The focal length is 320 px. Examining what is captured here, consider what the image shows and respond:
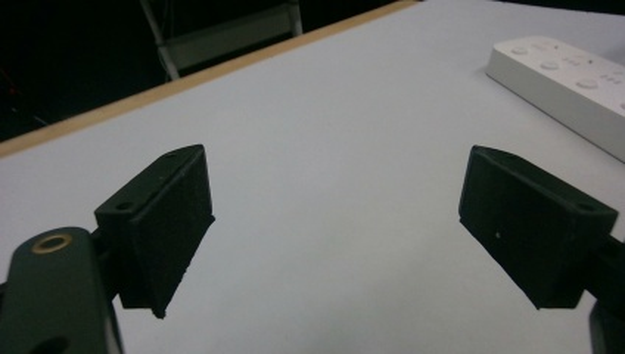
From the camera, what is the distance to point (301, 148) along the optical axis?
30.9 centimetres

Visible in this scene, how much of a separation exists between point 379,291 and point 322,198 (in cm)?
8.9

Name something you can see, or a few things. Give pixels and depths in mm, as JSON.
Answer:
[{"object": "power strip", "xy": [568, 81], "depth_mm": 280}]

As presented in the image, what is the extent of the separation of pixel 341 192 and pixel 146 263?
19.6 centimetres

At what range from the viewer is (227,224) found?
246mm

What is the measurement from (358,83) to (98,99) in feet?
5.92

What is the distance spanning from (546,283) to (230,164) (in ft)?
0.88

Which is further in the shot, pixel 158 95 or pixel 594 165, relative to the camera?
pixel 158 95

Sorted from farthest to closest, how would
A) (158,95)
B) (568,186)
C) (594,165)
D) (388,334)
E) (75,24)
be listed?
1. (75,24)
2. (158,95)
3. (594,165)
4. (388,334)
5. (568,186)

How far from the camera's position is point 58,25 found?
1471 millimetres

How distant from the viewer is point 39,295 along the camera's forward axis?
5.3 cm

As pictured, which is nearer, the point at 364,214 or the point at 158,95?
the point at 364,214

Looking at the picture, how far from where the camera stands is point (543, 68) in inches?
11.93

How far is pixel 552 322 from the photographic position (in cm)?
16.4

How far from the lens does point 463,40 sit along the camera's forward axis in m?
0.46

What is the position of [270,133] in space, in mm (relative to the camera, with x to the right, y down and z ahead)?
(-44, -46, 336)

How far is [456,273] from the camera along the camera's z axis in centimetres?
19.1

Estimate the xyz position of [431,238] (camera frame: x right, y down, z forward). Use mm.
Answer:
(79, 41, 213)
